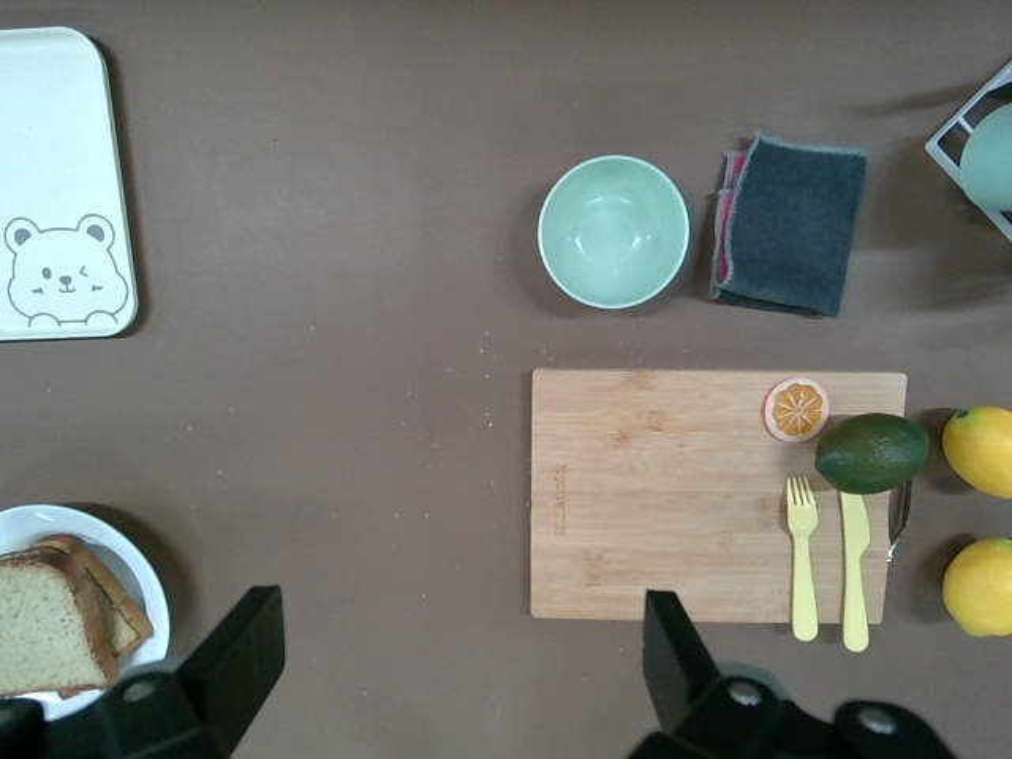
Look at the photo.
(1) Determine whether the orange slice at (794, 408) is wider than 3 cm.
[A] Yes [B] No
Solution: A
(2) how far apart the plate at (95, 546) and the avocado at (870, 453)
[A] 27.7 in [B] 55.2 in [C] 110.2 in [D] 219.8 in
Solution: A
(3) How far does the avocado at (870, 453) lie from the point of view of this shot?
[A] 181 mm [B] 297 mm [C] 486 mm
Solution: C
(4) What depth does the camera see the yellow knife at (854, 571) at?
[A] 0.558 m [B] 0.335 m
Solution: A
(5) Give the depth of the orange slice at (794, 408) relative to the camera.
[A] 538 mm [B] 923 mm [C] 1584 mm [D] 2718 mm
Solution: A
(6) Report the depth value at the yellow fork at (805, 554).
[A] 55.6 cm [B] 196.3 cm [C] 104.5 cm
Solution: A
